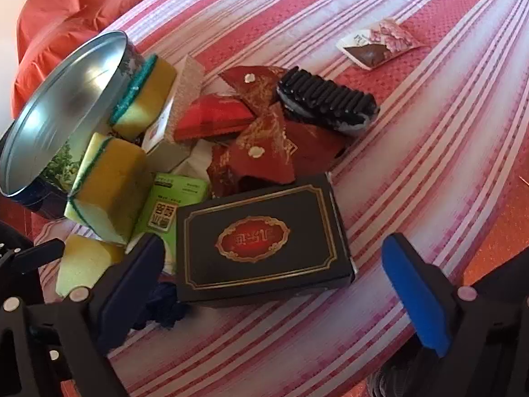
**Question:** Need the farther of the black brush and the snack packet from the camera.
**Answer:** snack packet

**Question:** Jaw opening for the black brush? Use millimeters.
**Answer:** 32

**Question:** distance the black brush located at (x=324, y=102) and the snack packet located at (x=383, y=43)
Use millimeters.
**Answer:** 112

